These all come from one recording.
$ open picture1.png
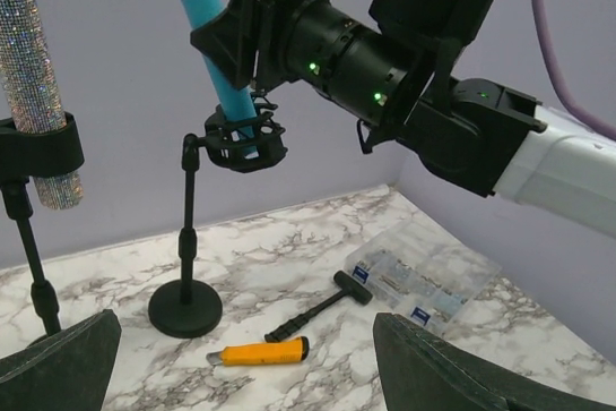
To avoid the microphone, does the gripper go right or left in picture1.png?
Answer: right
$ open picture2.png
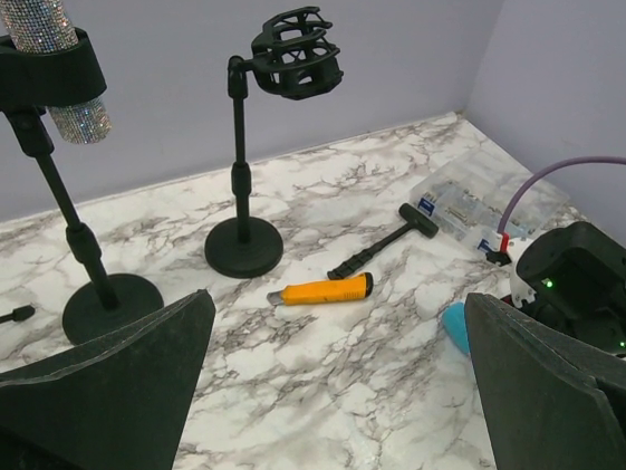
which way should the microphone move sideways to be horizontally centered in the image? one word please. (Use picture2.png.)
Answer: right
